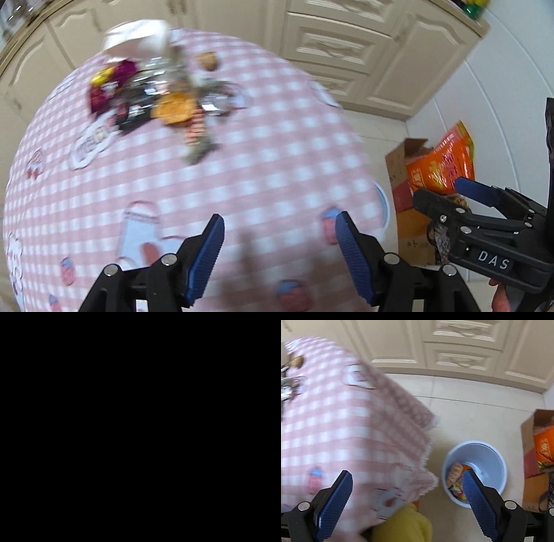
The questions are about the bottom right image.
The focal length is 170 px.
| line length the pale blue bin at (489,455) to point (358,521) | 606 millimetres |
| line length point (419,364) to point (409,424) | 764 millimetres |
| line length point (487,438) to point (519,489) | 346 millimetres |
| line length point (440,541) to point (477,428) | 634 millimetres |
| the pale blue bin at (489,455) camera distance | 640 millimetres |
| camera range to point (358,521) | 144 millimetres |
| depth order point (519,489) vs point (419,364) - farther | Point (419,364) |
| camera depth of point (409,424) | 295 millimetres |
